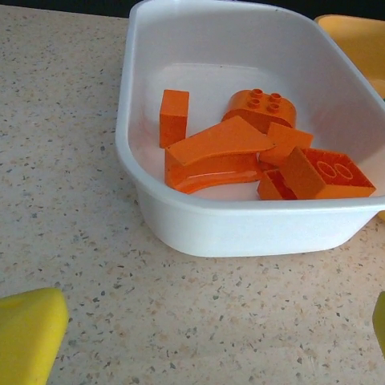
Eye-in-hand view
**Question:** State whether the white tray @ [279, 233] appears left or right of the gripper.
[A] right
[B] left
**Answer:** A

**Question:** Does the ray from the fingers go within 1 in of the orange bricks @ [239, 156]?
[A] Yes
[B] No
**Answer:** A

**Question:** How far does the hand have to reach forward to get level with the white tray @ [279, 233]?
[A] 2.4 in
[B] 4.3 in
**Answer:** A

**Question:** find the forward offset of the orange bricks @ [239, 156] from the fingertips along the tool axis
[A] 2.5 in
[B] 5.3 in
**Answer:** B

